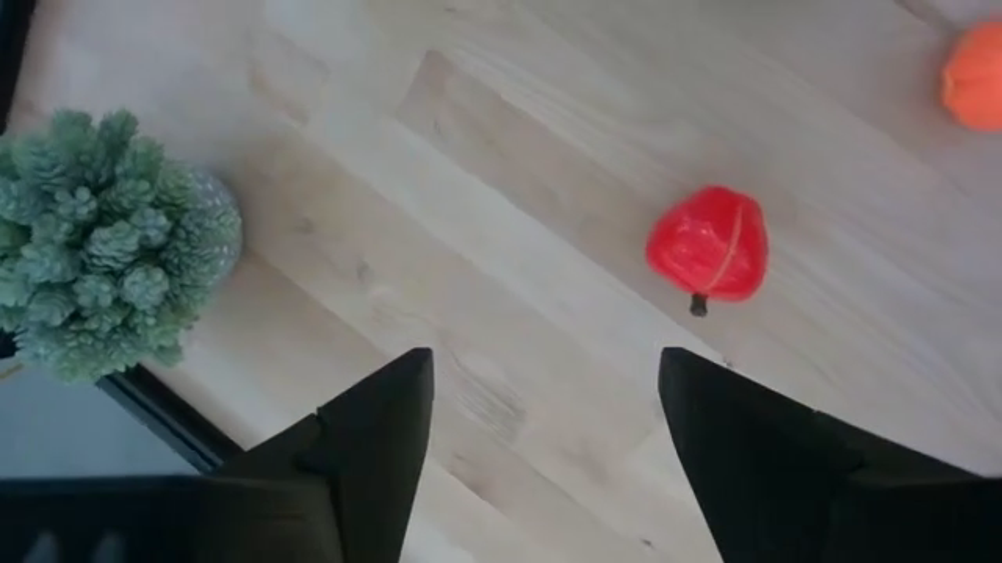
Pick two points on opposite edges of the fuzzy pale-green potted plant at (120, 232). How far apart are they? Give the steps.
Actual size ≈ 14.8 cm
Edge pixels: (120, 111), (120, 369)
Size in pixels = 369 - 111 = 258 px
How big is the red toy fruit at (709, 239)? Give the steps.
Actual size ≈ 5.5 cm
Edge pixels: (679, 205), (754, 292)
Size in pixels = √((754 - 679)² + (292 - 205)²) = 115 px
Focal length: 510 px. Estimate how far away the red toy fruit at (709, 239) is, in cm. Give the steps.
Depth = focal length × actual size / size in pixels = 510 × 5.5 / 115 = 24.4 cm
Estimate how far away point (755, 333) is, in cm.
28.6
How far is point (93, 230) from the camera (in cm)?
25.9
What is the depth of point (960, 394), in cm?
26.4
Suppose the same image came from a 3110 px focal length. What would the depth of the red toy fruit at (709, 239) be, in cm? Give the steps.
Depth = focal length × actual size / size in pixels = 3110 × 5.5 / 115 = 148.7 cm
